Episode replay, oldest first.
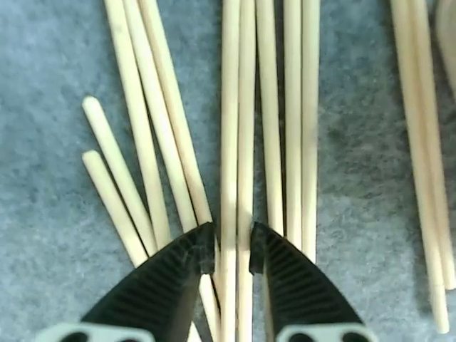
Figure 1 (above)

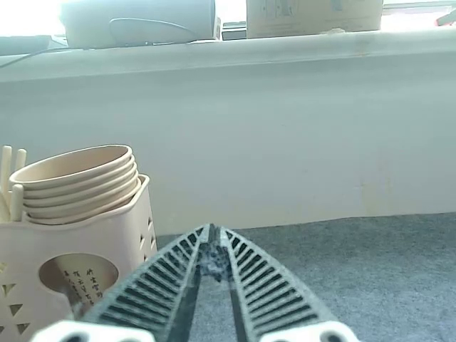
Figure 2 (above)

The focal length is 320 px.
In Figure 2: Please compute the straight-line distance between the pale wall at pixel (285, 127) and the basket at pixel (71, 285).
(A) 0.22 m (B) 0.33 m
B
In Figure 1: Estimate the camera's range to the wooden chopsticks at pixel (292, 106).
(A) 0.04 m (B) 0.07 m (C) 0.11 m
C
